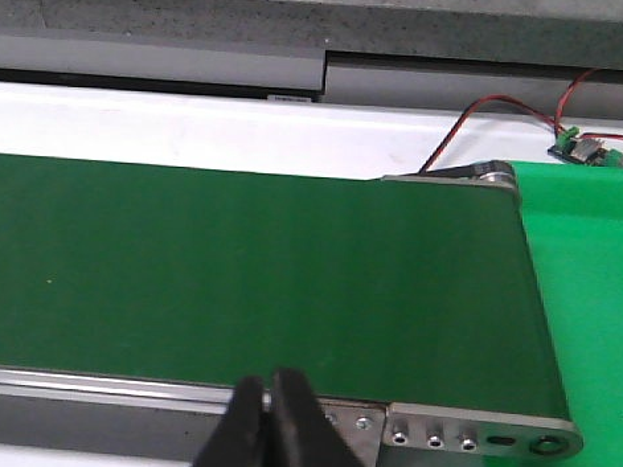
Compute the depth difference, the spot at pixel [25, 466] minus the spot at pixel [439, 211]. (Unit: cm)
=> -5.2 cm.
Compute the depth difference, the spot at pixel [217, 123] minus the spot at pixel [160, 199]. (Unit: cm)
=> 16.6 cm.
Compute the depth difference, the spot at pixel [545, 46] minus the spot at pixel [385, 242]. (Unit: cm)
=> 15.3 cm.
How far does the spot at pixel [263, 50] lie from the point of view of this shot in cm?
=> 53.9 cm.
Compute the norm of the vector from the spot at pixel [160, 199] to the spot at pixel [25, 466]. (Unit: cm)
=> 15.6 cm.
